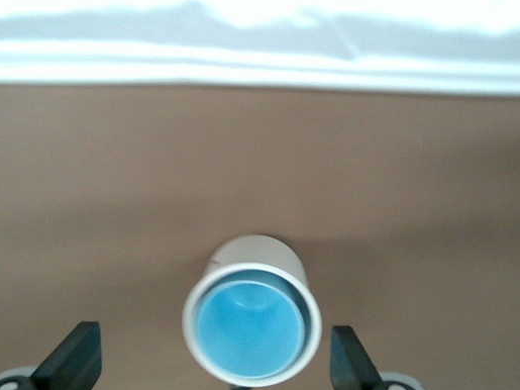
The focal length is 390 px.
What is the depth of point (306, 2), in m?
0.289
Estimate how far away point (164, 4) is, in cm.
29.8
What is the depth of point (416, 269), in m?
0.325
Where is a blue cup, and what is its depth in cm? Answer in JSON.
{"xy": [250, 330], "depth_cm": 29.4}
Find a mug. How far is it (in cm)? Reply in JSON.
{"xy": [254, 253], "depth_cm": 27.8}
